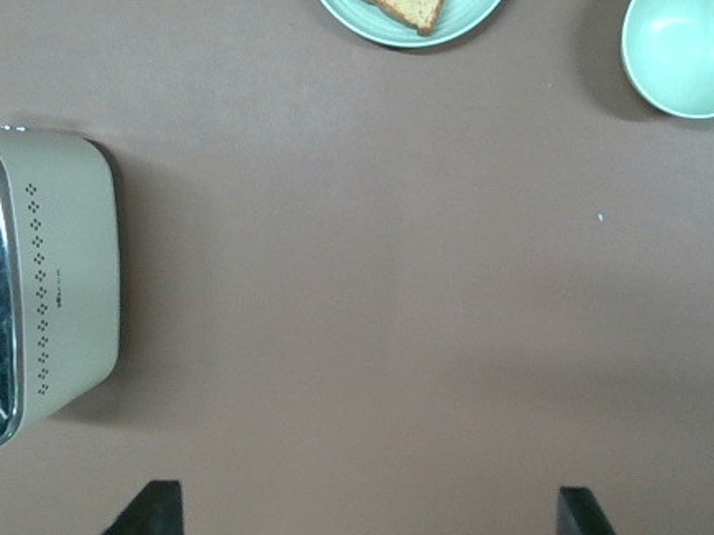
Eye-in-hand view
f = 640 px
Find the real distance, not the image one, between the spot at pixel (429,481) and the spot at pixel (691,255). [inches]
13.7 in
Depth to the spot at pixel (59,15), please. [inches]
24.7 in
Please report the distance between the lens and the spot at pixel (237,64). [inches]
24.2 in
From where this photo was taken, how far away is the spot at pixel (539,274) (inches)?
24.0 in
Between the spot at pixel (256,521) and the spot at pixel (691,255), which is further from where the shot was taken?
the spot at pixel (256,521)
